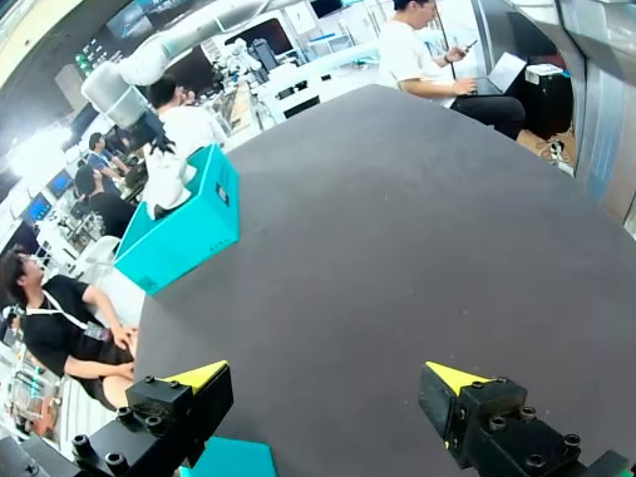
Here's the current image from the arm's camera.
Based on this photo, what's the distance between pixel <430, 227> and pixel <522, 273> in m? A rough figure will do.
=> roughly 0.16 m
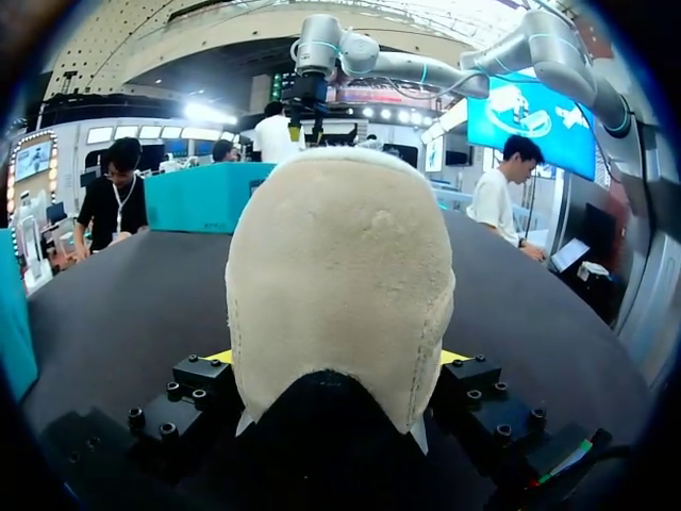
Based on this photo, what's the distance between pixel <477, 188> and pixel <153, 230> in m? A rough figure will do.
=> roughly 1.32 m
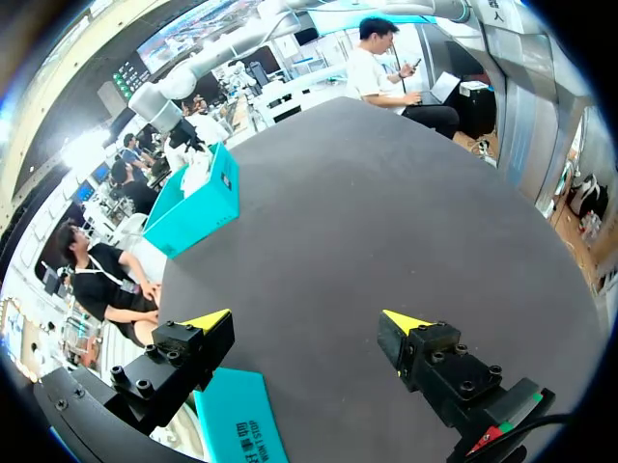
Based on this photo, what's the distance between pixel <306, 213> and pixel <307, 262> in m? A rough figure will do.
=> roughly 0.13 m
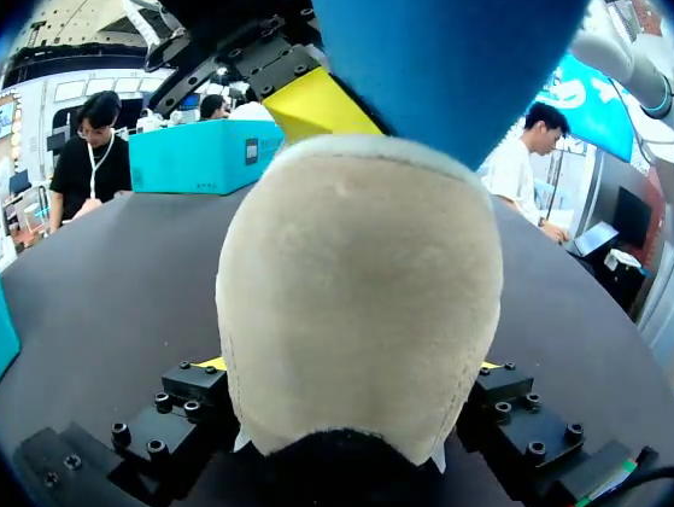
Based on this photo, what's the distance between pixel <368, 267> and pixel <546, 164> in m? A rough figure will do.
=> roughly 4.03 m
